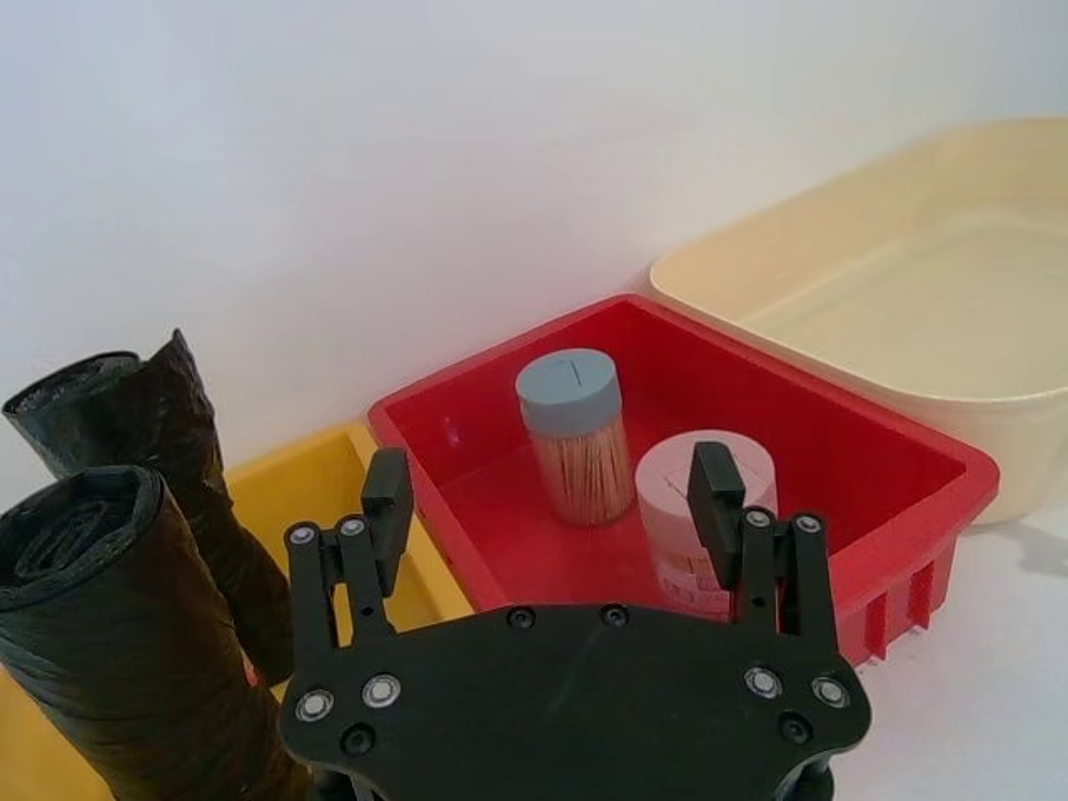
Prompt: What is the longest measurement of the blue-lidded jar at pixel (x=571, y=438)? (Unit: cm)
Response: 9.4 cm

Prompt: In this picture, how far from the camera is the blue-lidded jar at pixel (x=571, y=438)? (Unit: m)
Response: 0.318 m

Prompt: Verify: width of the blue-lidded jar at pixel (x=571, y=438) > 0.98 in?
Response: yes

